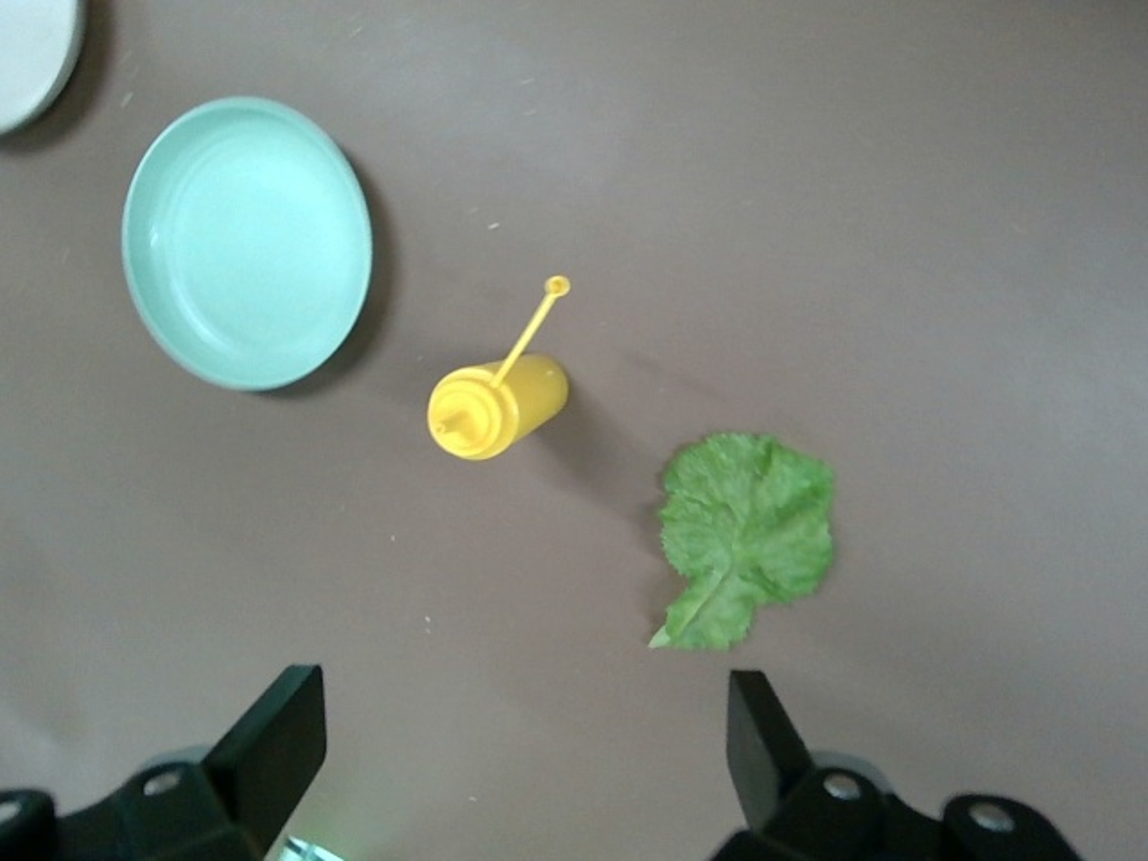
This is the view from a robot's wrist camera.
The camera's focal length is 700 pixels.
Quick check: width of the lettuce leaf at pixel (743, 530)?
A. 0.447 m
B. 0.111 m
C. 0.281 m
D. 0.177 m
B
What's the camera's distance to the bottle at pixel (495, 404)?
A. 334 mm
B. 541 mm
A
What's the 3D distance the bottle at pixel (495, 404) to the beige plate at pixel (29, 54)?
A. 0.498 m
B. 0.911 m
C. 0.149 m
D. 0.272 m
A
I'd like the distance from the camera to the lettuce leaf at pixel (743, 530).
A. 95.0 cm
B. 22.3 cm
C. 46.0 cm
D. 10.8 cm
C
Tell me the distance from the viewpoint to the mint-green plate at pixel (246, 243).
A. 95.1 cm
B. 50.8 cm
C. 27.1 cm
B
